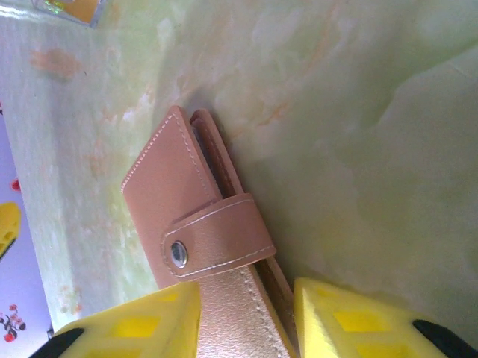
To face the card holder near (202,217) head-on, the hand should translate 0.6 inches left and 0.8 inches up.
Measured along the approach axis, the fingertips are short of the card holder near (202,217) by 0.5 inches.
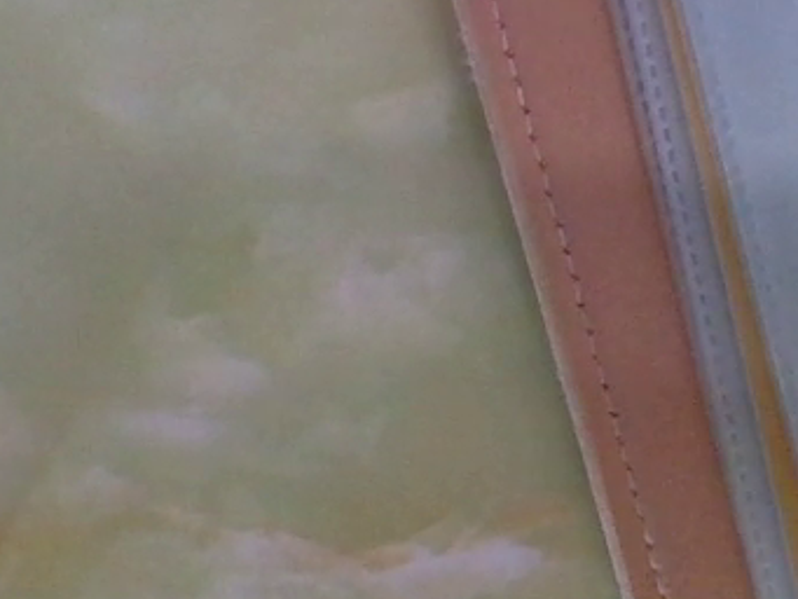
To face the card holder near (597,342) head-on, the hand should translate 0.7 inches right and 0.4 inches up.
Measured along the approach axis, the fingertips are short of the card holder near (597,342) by 0.4 inches.
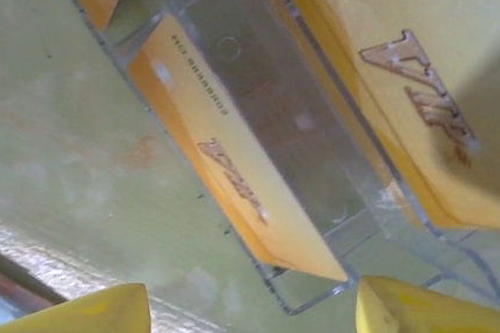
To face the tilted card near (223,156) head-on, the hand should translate 0.3 inches left and 0.2 inches up.
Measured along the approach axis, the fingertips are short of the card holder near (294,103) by 3.3 inches.
